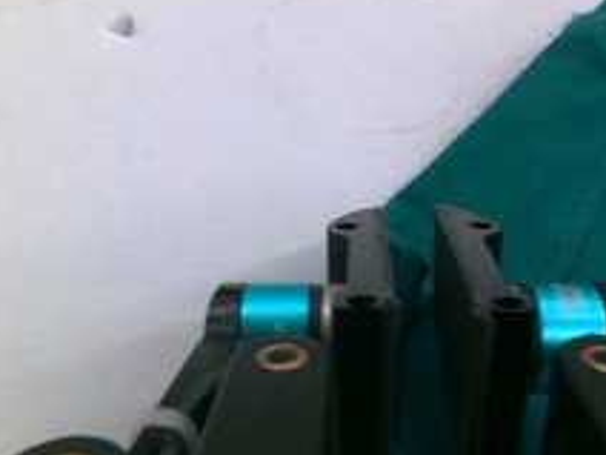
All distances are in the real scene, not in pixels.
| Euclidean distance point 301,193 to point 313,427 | 7.2 cm |
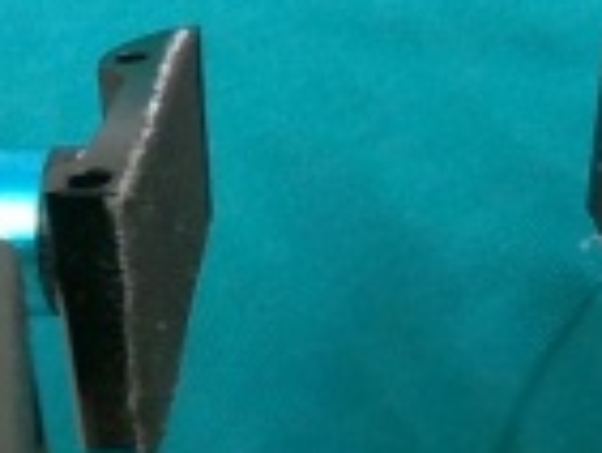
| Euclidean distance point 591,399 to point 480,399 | 1.6 cm |
